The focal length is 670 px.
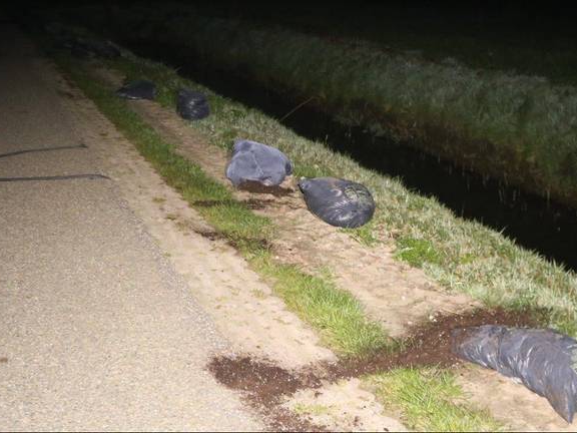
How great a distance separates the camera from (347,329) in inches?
183

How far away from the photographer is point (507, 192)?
994 centimetres

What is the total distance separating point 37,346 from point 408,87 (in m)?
10.8

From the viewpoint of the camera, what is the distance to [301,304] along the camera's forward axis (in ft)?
16.3

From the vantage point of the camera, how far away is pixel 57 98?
39.4ft

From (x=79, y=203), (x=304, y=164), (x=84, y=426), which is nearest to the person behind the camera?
(x=84, y=426)

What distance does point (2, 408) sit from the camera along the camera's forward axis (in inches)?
147

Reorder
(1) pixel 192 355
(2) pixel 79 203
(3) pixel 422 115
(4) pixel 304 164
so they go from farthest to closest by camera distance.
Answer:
(3) pixel 422 115 > (4) pixel 304 164 > (2) pixel 79 203 > (1) pixel 192 355

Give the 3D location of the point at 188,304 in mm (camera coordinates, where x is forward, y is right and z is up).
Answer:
(4910, -726, -638)

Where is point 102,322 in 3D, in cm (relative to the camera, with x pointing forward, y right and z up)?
(459, -126, -72)

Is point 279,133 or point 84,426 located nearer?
point 84,426

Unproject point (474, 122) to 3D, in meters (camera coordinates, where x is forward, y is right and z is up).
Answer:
(11.64, 3.22, 1.62)

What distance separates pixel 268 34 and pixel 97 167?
13.0 metres

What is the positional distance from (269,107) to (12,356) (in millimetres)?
11388

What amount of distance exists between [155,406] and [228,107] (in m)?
8.82

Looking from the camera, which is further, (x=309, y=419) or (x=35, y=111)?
(x=35, y=111)

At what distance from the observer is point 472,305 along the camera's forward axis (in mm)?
5153

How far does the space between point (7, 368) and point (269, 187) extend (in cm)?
403

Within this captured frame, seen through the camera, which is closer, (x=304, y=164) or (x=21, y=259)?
(x=21, y=259)

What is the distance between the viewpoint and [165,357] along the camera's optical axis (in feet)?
13.9

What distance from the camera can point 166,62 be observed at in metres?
19.8

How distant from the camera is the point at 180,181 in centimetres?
757

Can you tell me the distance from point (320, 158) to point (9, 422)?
6243 millimetres
